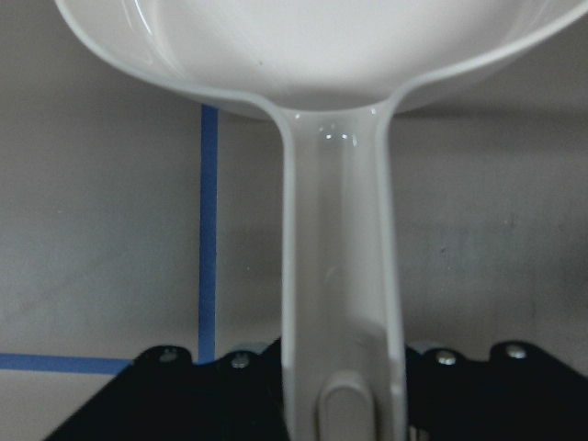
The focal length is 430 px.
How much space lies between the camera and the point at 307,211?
0.141m

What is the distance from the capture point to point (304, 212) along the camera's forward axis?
140mm

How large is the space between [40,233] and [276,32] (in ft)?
0.593

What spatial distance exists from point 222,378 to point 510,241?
202 mm

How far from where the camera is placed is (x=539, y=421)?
0.086m

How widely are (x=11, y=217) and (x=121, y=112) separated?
9.1 centimetres

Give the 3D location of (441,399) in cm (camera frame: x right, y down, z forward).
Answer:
(3.1, 4.0, 9.5)

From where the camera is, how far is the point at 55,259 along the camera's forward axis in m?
0.254

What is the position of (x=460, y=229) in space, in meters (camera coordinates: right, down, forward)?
(0.091, 0.006, 0.247)

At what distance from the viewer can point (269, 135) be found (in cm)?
25.1

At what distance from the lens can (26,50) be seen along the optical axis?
0.256m

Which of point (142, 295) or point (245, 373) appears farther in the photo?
point (142, 295)

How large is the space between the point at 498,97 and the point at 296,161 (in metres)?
0.164

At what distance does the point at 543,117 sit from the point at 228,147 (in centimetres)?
18.2

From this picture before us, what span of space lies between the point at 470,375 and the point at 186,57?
17.2 centimetres

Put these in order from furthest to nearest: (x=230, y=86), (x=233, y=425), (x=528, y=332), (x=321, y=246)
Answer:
(x=528, y=332)
(x=230, y=86)
(x=321, y=246)
(x=233, y=425)

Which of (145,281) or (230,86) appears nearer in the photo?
(230,86)

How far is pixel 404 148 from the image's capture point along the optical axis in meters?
0.248

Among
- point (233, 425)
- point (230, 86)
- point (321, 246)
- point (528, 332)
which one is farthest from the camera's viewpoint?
point (528, 332)

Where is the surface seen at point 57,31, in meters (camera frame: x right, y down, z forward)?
(-0.146, -0.112, 0.256)

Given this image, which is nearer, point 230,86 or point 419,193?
point 230,86

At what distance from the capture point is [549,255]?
24.5cm

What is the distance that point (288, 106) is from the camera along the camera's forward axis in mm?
197
